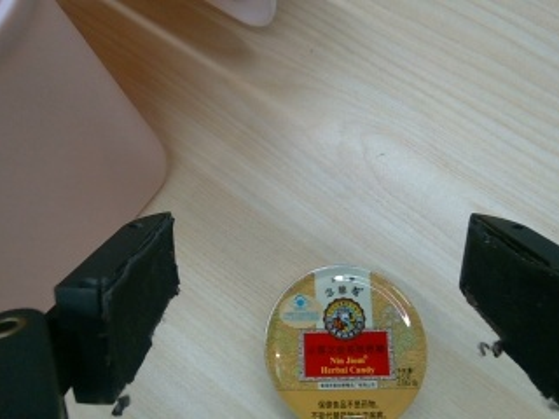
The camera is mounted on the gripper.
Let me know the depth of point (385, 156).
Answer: 8.2 inches
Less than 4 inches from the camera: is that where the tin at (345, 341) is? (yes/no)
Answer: no
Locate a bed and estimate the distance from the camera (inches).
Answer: not in the image
